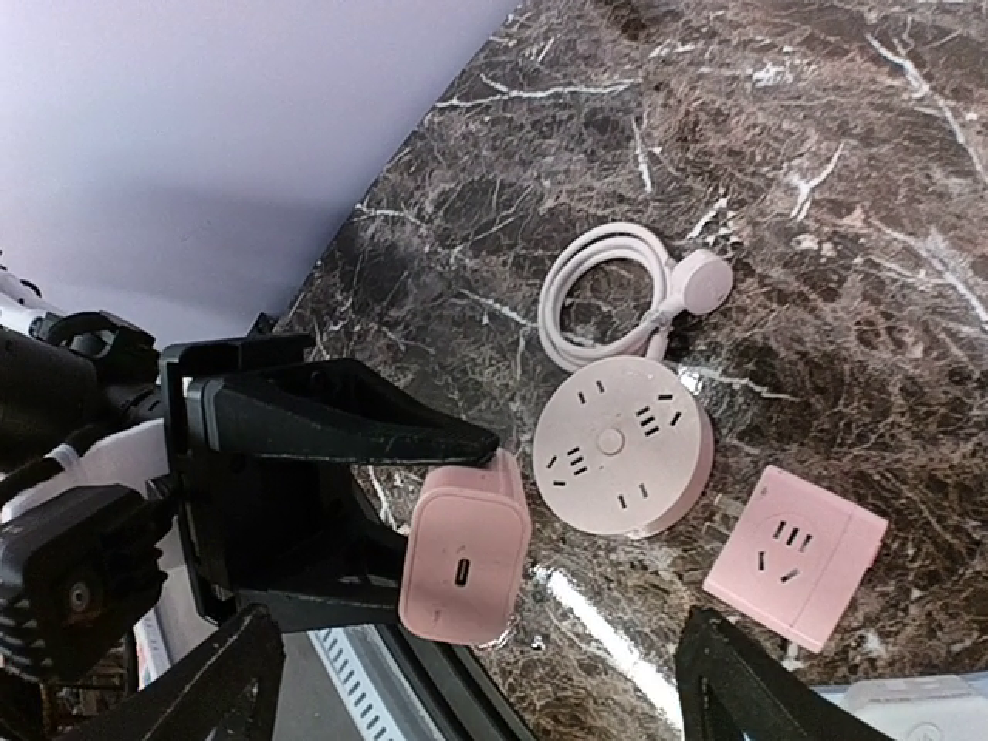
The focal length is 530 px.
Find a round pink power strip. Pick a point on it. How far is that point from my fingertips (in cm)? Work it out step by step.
Where the fingertips would meet: pixel (481, 641), depth ≈ 9.4 cm
Round pink power strip: pixel (622, 454), depth ≈ 27.1 cm
Forward = object depth - fingertip depth = 27.1 - 9.4 = 17.7 cm
Right of the fingertips ≈ 7.5 cm
Down from the fingertips ≈ -0.8 cm
Straight-line distance = sqrt(forward^2 + right^2 + down^2) = sqrt(17.7^2 + 7.5^2 + (-0.8)^2) = 19.2 cm
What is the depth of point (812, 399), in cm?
24.2
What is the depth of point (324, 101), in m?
0.575
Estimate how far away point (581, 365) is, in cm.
32.8
